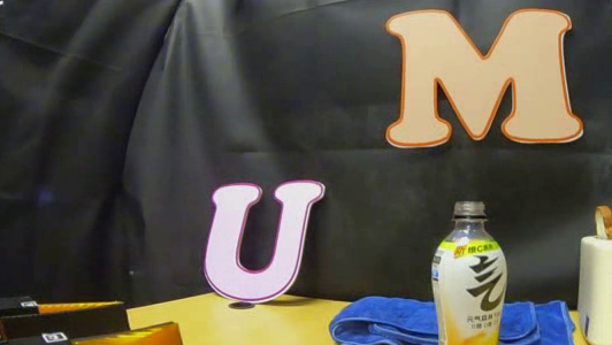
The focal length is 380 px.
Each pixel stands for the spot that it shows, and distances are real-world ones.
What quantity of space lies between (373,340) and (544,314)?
27.5 cm

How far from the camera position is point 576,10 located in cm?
52.6

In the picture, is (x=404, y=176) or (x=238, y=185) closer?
(x=404, y=176)

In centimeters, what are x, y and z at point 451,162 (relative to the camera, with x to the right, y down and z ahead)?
(26.2, -2.2, 62.6)

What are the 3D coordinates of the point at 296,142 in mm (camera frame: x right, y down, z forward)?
(-24, -74, 809)

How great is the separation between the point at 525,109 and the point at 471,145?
0.126 metres

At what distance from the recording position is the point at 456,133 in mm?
626

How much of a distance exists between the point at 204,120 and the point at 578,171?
880mm

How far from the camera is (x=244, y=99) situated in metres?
0.912

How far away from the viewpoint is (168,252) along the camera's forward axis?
0.858 meters

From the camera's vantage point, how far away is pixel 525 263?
538 millimetres

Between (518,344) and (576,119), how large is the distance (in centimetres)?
45.4

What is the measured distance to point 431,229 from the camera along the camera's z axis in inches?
25.11

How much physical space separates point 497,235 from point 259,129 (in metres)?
0.592

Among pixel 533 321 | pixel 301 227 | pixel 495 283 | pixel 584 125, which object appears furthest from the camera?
pixel 301 227

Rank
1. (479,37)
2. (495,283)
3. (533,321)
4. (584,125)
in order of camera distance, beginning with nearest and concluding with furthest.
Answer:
(495,283) → (533,321) → (584,125) → (479,37)

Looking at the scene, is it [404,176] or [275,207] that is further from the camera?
[275,207]

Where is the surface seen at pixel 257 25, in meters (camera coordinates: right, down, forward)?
(-0.173, -0.445, 0.942)

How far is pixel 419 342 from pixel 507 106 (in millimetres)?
481

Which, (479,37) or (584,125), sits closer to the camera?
(584,125)

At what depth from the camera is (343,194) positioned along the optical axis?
0.736 meters

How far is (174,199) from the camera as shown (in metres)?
0.868

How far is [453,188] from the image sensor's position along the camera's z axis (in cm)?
62.0
